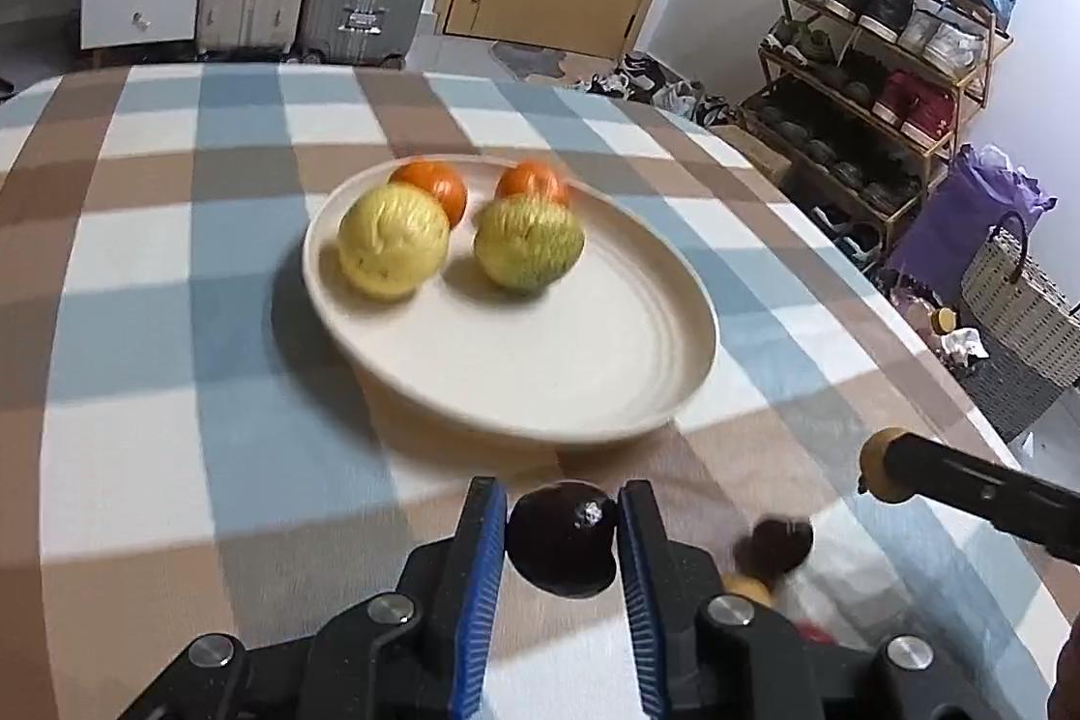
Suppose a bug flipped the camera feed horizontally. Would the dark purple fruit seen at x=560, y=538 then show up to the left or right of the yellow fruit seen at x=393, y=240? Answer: Left.
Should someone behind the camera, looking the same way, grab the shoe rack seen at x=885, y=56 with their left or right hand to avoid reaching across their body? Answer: Right.
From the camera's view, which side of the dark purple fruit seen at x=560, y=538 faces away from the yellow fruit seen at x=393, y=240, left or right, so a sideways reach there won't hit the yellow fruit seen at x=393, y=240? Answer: Right.
